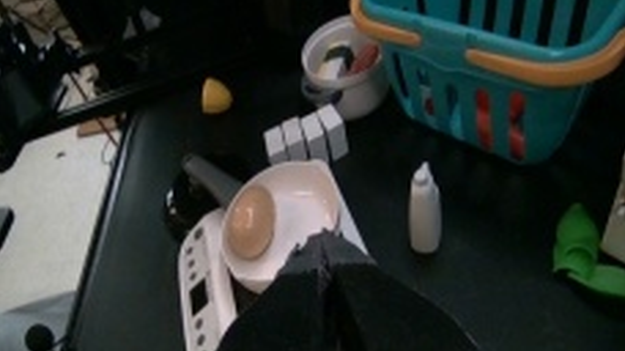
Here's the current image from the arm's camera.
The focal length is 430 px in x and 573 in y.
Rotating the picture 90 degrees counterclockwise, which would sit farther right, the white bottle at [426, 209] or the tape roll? the white bottle
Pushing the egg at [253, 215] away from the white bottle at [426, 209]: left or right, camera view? left
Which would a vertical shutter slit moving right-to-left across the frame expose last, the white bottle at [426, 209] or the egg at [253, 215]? the egg
